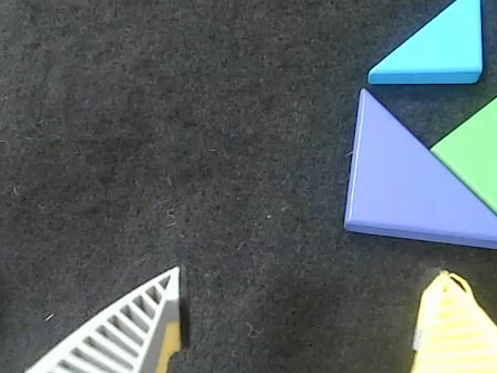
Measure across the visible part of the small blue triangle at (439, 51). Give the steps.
True size: about 2.2 cm
Opposite edges: (421, 29), (464, 83)
Size in the image = sqrt((464 - 421)^2 + (83 - 29)^2) = 69 px
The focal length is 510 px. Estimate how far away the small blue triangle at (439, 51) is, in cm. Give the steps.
Depth = focal length * true size / size in the image = 510 * 2.2 / 69 = 16.3 cm
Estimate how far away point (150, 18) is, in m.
0.203
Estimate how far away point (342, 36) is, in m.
0.181
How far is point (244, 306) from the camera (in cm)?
15.6
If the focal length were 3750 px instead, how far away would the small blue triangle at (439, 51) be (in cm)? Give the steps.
Depth = focal length * true size / size in the image = 3750 * 2.2 / 69 = 119.6 cm
